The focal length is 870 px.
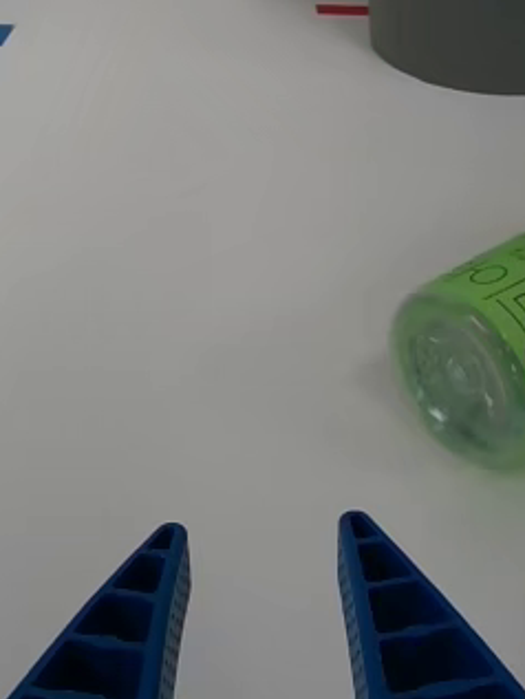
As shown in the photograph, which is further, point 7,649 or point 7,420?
point 7,420

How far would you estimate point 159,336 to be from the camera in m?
0.347

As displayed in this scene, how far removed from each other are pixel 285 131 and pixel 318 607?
0.952ft

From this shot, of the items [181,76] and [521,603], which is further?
[181,76]

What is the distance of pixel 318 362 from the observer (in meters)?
0.335

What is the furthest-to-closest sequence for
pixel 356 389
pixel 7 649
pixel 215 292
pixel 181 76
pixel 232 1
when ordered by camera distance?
pixel 232 1, pixel 181 76, pixel 215 292, pixel 356 389, pixel 7 649

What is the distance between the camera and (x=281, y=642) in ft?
0.822

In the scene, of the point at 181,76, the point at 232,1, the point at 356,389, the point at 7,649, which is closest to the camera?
the point at 7,649

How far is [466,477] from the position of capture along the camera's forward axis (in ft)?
0.963

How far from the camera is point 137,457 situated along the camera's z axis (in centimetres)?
30.1

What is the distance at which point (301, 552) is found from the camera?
0.273 meters

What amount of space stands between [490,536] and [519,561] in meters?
0.012

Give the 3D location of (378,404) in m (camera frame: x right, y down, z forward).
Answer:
(0.042, 0.020, 0.319)

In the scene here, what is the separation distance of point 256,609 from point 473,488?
84 millimetres

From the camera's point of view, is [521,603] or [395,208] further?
[395,208]

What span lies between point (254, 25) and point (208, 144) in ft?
0.559

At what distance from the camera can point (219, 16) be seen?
0.596m

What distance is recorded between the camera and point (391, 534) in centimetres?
27.6

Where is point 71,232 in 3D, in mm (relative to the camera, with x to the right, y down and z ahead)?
(-89, -55, 402)

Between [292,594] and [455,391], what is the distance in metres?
0.084

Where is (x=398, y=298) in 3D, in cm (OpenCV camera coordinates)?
(5.7, -2.2, 36.4)

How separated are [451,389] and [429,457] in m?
0.027

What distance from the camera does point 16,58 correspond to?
54.4cm
